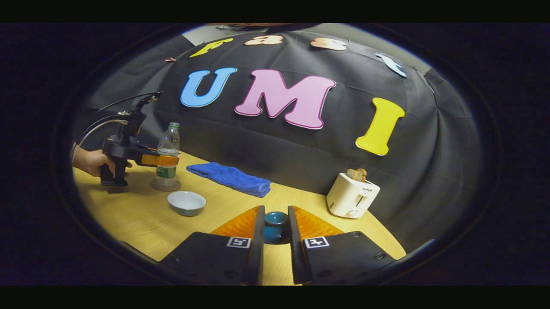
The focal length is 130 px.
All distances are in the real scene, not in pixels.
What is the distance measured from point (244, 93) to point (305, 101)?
268 mm

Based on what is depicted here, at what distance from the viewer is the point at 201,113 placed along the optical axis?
543 millimetres

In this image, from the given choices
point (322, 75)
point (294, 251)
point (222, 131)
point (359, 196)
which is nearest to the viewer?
point (294, 251)

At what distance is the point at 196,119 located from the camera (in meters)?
0.559

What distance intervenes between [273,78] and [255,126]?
27.0cm

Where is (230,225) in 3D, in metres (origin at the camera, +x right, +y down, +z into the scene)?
(-0.037, 0.058, 0.093)

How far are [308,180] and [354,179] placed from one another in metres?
0.206

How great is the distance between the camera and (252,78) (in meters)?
0.453

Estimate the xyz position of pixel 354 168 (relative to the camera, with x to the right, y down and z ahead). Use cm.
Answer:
(33.8, 1.5, 47.7)

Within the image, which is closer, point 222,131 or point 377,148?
point 377,148

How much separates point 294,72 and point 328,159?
1.499ft

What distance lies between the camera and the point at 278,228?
0.113m

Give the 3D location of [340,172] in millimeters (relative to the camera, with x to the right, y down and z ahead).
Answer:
(274, 35, 497)

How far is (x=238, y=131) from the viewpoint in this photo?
21.03 inches

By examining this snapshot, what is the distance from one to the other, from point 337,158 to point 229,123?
0.493 m

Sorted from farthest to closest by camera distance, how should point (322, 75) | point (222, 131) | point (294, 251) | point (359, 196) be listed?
point (222, 131), point (322, 75), point (359, 196), point (294, 251)

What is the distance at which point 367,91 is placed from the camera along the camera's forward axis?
0.352m

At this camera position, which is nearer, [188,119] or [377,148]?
[377,148]

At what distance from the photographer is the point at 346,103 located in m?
0.407

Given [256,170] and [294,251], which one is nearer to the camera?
[294,251]

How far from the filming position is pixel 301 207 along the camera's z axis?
404 millimetres

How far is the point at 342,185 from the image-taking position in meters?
0.391

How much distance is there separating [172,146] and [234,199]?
245 millimetres
